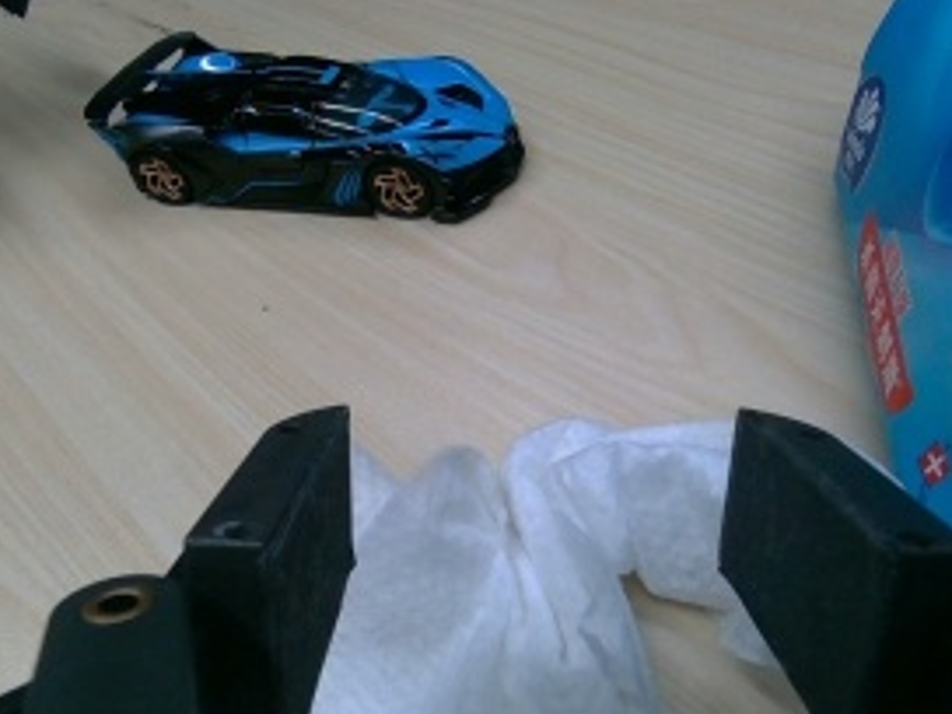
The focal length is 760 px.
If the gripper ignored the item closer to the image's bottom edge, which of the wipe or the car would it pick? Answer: the car
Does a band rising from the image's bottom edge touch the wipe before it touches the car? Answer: yes
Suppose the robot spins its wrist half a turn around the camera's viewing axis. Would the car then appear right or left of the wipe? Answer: right
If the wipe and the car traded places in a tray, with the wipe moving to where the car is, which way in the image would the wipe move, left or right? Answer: left
